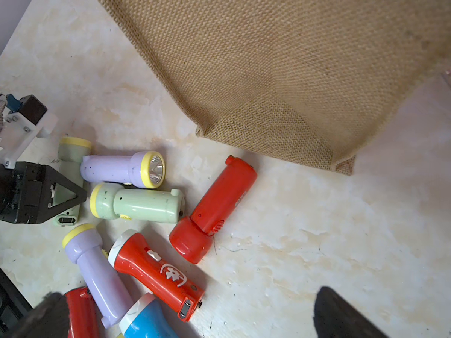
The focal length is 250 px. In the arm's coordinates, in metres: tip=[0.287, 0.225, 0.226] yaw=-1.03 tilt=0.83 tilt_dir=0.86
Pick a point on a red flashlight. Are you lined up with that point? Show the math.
Red flashlight: at (133, 258)
Going straight down, the gripper lands at: (254, 269)
Offset right in the picture ≈ -0.133 m
Offset up in the picture ≈ 0.009 m
Picture right, in the arm's axes = (cos(yaw), sin(yaw)) = (cos(-1.03), sin(-1.03)) = (0.515, -0.857)
Picture up, in the arm's axes = (-sin(yaw), cos(yaw)) = (0.857, 0.515)
Move = offset right · picture right + offset up · picture up = -0.133 · (0.515, -0.857) + 0.009 · (0.857, 0.515) = (-0.061, 0.119) m
Goal = tip + move = (0.287, 0.225) + (-0.061, 0.119) = (0.226, 0.344) m
Distance to move = √((-0.061)² + 0.119²) = 0.134 m
Lined up (within 0.02 m)? 0.134 ≥ 0.02, so no
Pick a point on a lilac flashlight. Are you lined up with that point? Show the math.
Lilac flashlight: at (138, 169)
Going straight down, the gripper lands at: (254, 269)
Offset right in the picture ≈ -0.129 m
Offset up in the picture ≈ 0.108 m
Picture right, in the arm's axes = (cos(yaw), sin(yaw)) = (cos(-1.03), sin(-1.03)) = (0.515, -0.857)
Picture up, in the arm's axes = (-sin(yaw), cos(yaw)) = (0.857, 0.515)
Move = offset right · picture right + offset up · picture up = -0.129 · (0.515, -0.857) + 0.108 · (0.857, 0.515) = (0.026, 0.166) m
Goal = tip + move = (0.287, 0.225) + (0.026, 0.166) = (0.313, 0.391) m
Distance to move = √(0.026² + 0.166²) = 0.168 m
Lined up (within 0.02 m)? 0.168 ≥ 0.02, so no
